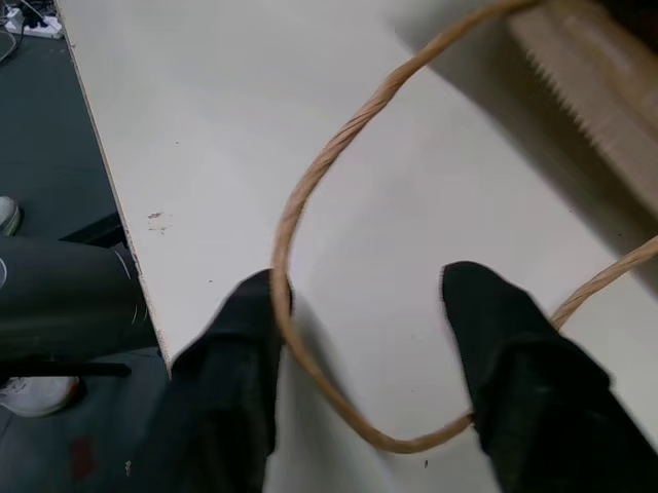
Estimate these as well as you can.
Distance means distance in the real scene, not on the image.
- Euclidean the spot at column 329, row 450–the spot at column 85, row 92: 17.1 cm
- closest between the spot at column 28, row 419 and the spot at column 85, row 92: The spot at column 85, row 92
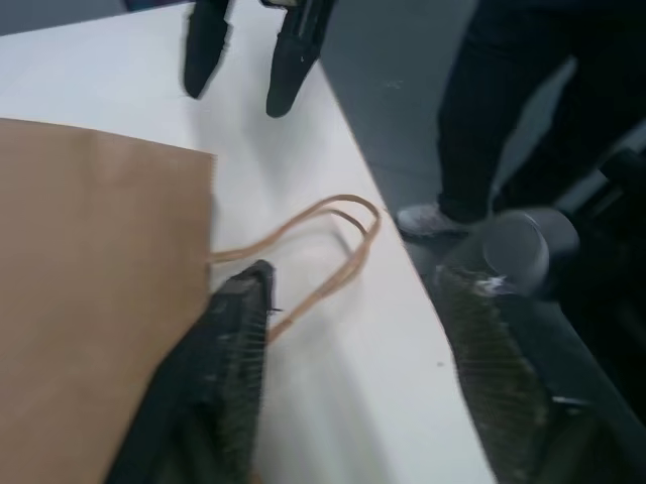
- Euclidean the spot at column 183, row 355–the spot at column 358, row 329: 16.0 cm
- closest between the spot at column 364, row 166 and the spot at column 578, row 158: The spot at column 364, row 166
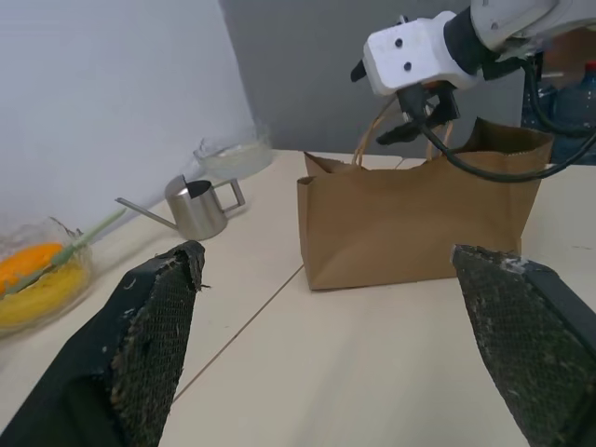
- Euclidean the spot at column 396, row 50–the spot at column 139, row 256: 46.2 cm
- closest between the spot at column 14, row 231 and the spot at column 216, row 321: The spot at column 216, row 321
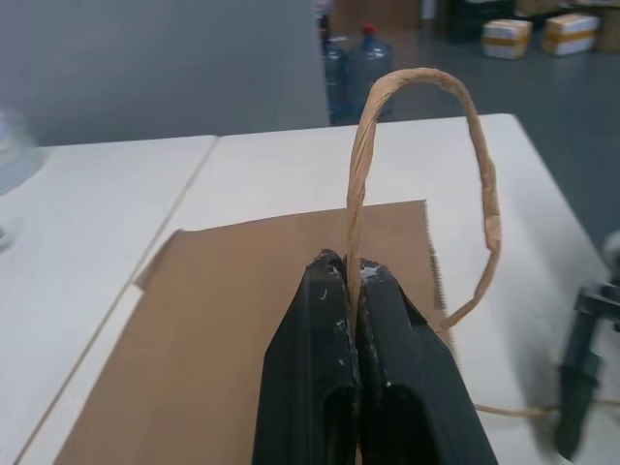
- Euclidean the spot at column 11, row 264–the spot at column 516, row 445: 46.6 cm
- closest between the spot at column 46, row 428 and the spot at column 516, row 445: The spot at column 516, row 445
